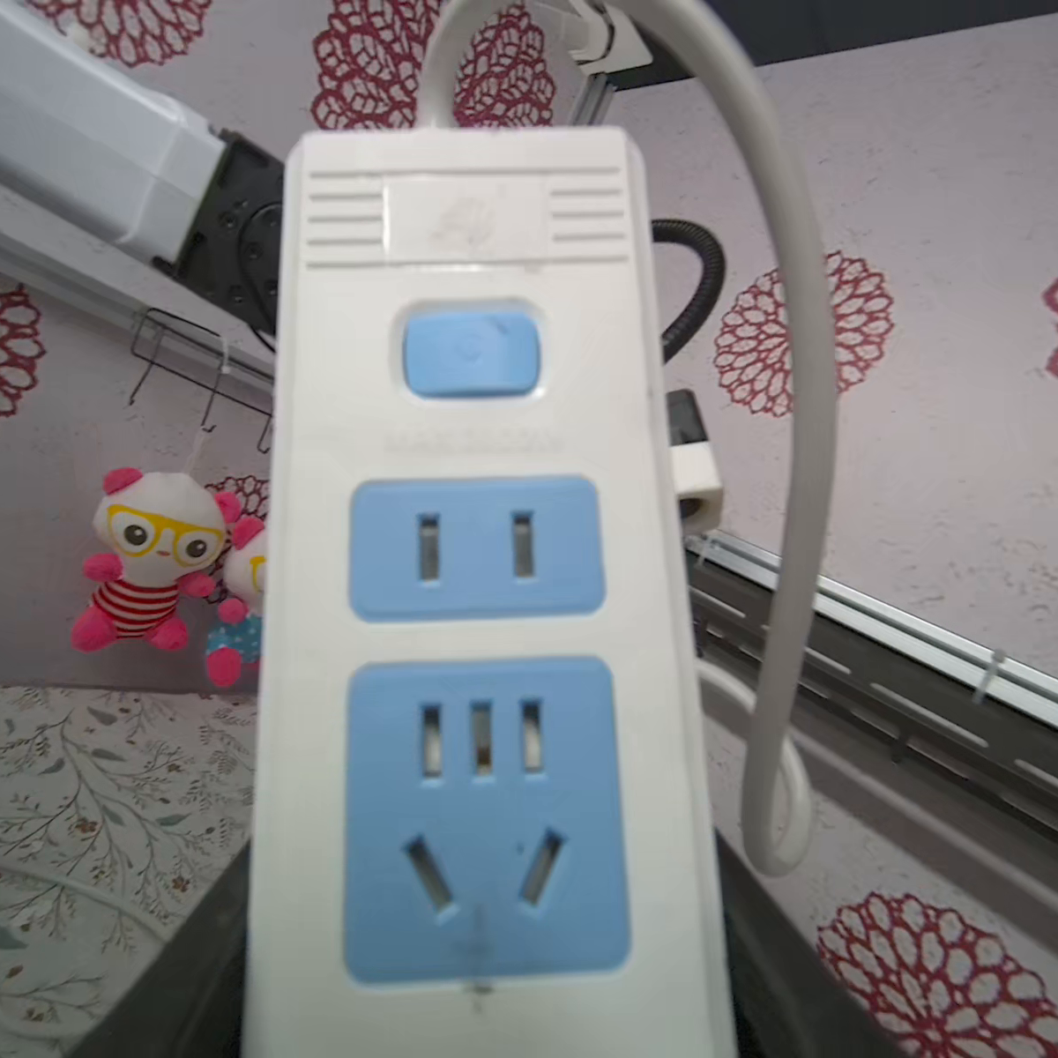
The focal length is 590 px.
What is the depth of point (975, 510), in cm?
48.9
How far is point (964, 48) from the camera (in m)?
0.573
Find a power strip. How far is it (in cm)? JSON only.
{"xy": [563, 850], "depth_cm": 7.5}
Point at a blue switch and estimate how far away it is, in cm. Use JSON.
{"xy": [470, 354], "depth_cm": 8.6}
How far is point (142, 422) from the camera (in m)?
0.650
